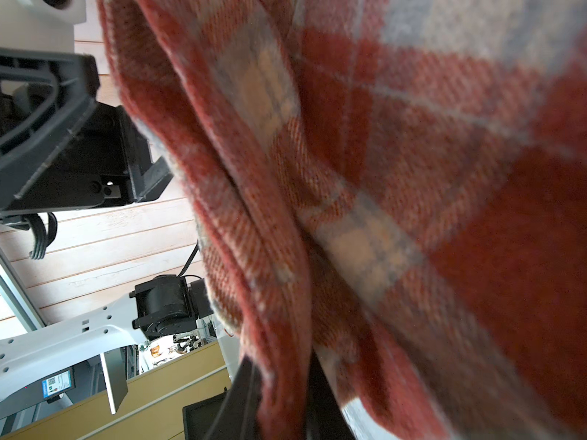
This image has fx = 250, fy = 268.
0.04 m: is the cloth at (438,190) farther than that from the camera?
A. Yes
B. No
A
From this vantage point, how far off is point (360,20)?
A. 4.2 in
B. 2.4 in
B
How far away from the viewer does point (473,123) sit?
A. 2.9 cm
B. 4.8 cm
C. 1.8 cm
B
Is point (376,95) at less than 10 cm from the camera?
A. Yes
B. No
A
